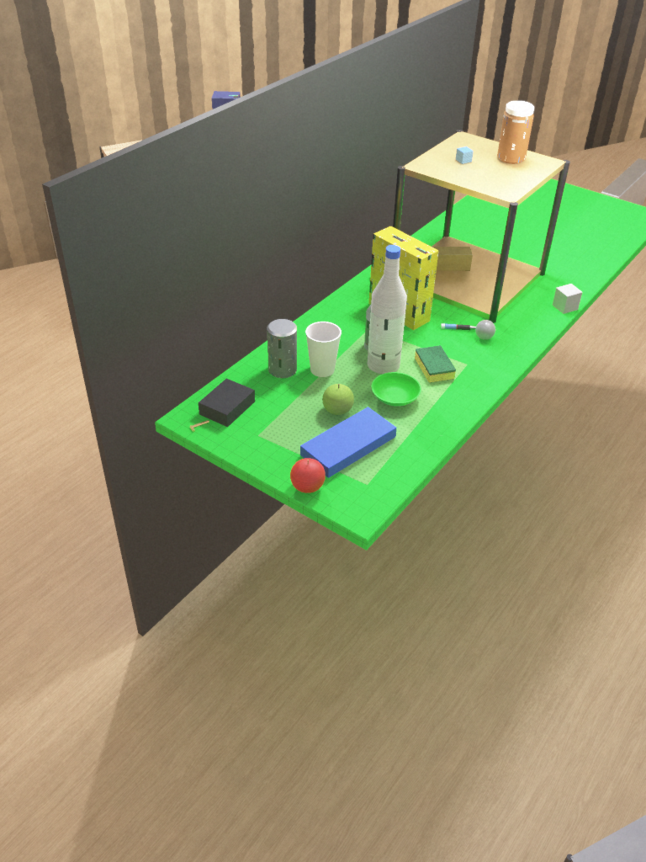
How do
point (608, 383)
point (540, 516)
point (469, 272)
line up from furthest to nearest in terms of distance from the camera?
point (608, 383) > point (540, 516) > point (469, 272)

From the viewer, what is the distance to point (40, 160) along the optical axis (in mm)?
3756

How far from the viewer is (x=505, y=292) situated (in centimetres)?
217.2

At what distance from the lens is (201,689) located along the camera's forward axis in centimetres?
235.7

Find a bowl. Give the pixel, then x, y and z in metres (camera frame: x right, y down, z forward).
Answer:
[396, 388], at (0.164, -0.095, 1.886)

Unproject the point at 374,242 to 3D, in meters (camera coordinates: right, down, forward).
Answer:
(0.124, -0.453, 2.024)

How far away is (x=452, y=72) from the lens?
2.609m

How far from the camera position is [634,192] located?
4371 millimetres

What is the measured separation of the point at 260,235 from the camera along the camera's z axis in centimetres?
214.0

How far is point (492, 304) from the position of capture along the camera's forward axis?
81.22 inches

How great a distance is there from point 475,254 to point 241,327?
0.671 metres

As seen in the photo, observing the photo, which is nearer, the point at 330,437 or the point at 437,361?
the point at 330,437

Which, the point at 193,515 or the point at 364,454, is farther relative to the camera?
the point at 193,515

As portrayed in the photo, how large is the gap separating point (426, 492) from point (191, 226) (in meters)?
1.403

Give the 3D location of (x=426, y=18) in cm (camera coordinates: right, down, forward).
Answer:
(29.0, -116.0, 237.3)

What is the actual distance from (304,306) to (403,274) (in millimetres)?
524

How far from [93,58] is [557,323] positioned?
8.299 ft

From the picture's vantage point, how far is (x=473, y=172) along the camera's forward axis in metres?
2.004

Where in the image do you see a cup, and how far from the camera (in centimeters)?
[323, 347], 185.0 centimeters
